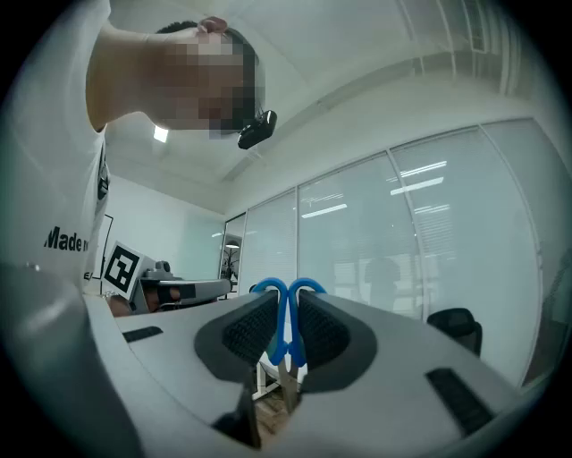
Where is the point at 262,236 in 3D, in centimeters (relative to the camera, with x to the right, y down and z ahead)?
(-32.5, 13.1, 180.1)

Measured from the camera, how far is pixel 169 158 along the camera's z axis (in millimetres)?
2097

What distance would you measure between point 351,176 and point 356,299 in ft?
3.523

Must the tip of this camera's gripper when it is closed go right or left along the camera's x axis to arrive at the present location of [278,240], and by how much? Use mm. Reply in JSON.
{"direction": "left", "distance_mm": 87}

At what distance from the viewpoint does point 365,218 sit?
3.299 feet

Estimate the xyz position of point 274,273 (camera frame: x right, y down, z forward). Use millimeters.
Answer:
(-131, 525, 1481)

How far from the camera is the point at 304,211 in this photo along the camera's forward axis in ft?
4.778

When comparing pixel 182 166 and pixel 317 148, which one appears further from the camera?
pixel 182 166

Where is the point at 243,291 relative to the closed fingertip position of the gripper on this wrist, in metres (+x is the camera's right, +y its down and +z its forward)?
(-0.600, 0.859, 1.659)

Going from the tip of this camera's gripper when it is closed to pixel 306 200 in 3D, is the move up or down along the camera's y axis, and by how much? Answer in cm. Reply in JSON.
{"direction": "up", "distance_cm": 34.5}

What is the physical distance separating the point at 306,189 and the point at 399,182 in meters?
0.949

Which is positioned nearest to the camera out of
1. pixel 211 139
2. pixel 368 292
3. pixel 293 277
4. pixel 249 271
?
pixel 368 292

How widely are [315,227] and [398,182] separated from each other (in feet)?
2.757

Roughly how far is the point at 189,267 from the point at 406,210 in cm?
307.5

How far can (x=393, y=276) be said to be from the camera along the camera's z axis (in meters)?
0.765

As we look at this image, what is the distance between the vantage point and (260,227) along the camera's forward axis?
6.170ft

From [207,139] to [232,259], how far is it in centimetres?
231.3

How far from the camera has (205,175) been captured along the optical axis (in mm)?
2647

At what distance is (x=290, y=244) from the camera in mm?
1443

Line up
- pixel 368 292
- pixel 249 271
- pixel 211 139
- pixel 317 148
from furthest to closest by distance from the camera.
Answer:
pixel 211 139
pixel 249 271
pixel 317 148
pixel 368 292

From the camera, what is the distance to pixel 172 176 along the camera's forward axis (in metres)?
2.136

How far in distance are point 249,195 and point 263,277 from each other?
1427mm

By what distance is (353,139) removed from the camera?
48.48 inches

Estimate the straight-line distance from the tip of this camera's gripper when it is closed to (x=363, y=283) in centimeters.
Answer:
105.0

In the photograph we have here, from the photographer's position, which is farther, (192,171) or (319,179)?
(192,171)

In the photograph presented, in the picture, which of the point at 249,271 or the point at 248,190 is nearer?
the point at 249,271

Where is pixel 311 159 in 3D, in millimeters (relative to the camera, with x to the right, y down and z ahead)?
(312, -836, 1565)
